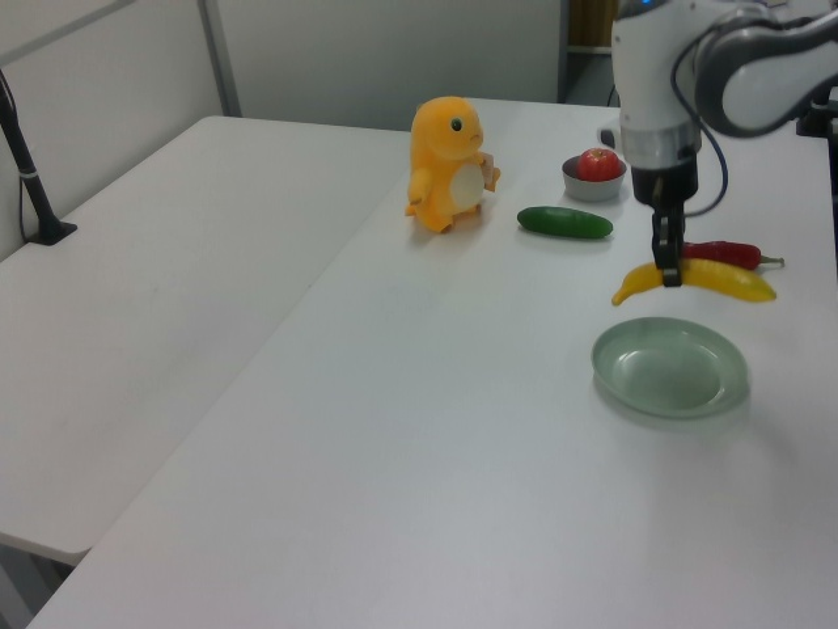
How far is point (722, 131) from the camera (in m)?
0.806
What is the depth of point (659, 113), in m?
0.875
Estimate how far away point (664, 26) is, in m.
0.823
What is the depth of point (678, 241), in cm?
98.2
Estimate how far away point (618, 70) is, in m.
0.871
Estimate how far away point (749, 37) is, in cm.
76.8
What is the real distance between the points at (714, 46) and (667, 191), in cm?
18.3
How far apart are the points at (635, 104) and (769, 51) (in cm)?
16.0
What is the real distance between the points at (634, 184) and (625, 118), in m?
0.089
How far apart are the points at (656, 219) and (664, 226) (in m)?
0.012
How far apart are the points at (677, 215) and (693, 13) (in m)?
0.239
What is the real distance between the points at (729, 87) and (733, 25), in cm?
8.8
